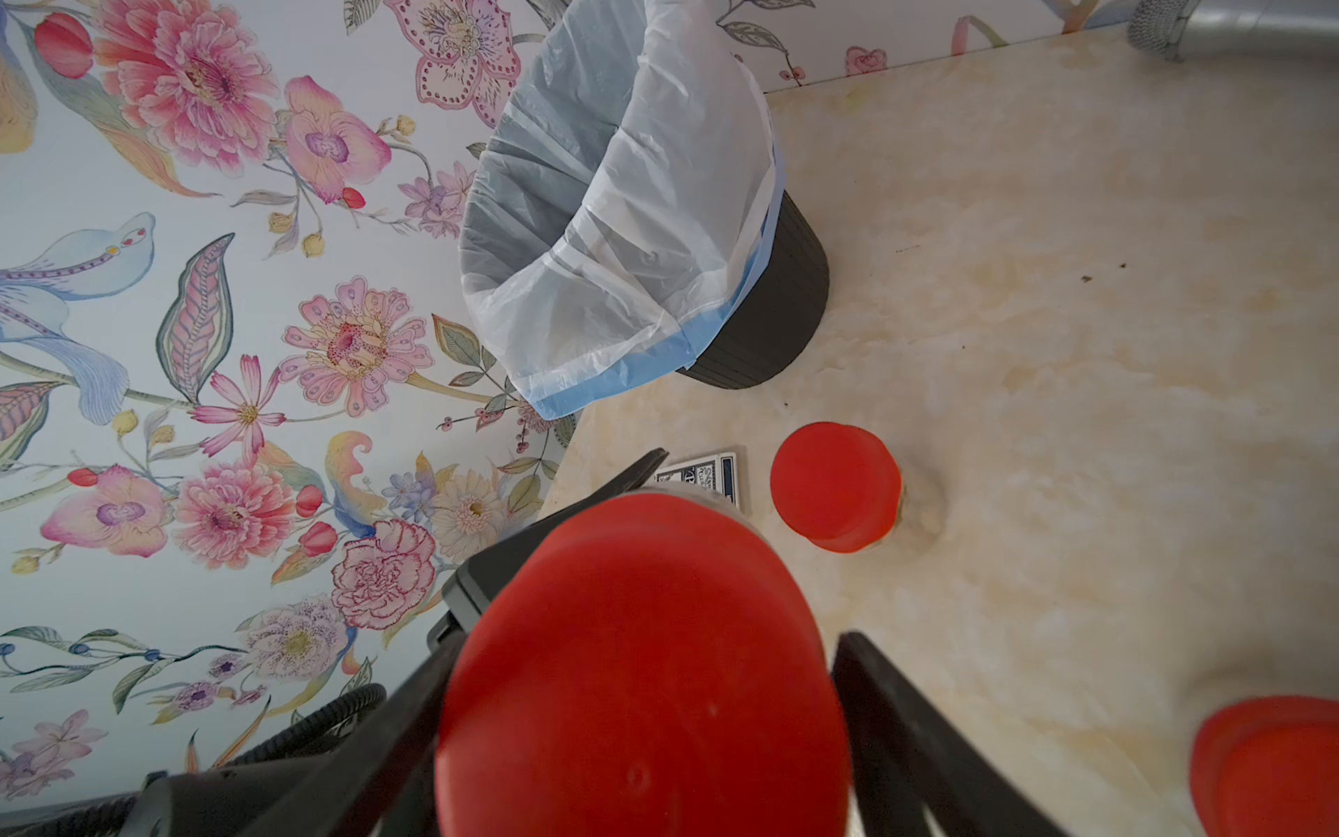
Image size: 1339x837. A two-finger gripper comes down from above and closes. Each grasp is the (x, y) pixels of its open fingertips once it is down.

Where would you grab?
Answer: [[819, 564], [870, 418]]

